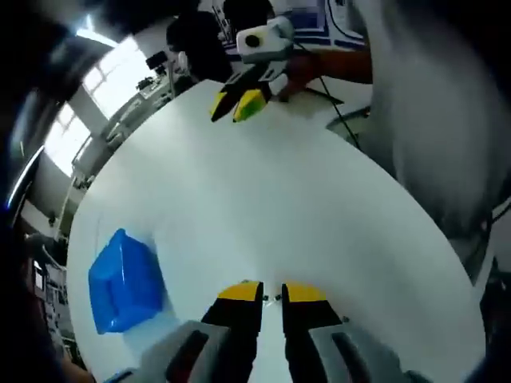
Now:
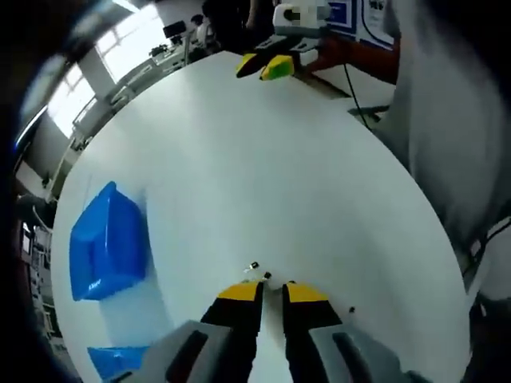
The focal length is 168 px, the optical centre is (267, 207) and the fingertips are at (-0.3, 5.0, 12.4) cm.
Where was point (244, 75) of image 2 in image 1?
[218, 117]
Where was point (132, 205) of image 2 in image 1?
[143, 246]
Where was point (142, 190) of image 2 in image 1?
[150, 233]
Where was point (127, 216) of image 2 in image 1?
[139, 257]
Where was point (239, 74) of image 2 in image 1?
[213, 118]
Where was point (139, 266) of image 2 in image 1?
[155, 299]
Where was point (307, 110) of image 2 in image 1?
[290, 135]
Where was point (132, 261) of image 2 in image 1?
[149, 295]
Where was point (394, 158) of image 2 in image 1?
[383, 171]
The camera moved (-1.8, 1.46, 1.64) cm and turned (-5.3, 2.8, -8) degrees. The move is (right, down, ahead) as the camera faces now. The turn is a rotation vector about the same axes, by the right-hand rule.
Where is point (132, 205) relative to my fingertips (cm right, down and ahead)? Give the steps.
Match in image 1: (143, 246)
Lens distortion: too large to triangulate
Depth ≈ 16.9 cm
Right of the camera ≈ -17.7 cm
Down from the camera ≈ -0.2 cm
Offset = (right, down, depth) - fingertips = (-17.7, -0.2, 16.9) - (-0.3, 5.0, 12.4) = (-17.4, -5.2, 4.5) cm
Would closing now pinch that exact spot? no
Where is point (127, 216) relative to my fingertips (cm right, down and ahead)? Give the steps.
Match in image 1: (139, 257)
Lens distortion: too large to triangulate
Depth ≈ 14.9 cm
Right of the camera ≈ -16.8 cm
Down from the camera ≈ 1.1 cm
Offset = (right, down, depth) - fingertips = (-16.8, 1.1, 14.9) - (-0.3, 5.0, 12.4) = (-16.5, -3.9, 2.5) cm
Would closing now pinch that exact spot? no
